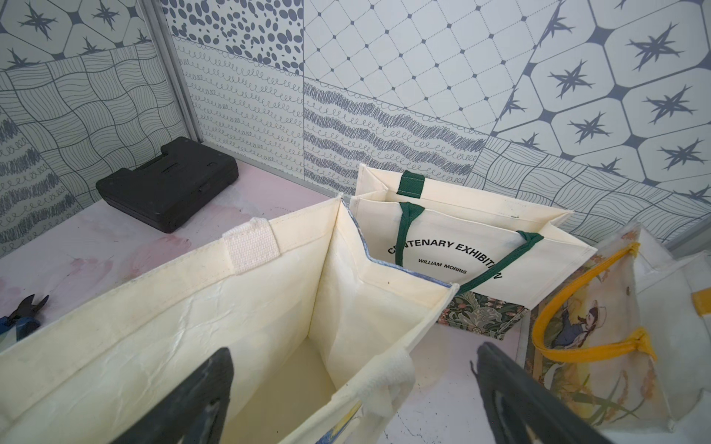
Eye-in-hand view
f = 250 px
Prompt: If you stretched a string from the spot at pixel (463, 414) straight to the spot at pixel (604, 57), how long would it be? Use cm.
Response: I get 55.1 centimetres.

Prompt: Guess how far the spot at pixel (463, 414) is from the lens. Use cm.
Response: It's 39.8 centimetres away.

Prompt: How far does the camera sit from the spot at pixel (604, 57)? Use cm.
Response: The spot at pixel (604, 57) sits about 36.3 centimetres away.

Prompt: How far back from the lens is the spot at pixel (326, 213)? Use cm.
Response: The depth is 27.8 centimetres.

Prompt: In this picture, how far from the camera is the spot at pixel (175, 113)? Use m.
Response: Roughly 0.736 metres from the viewpoint.

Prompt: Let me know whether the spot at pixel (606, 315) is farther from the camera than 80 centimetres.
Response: no

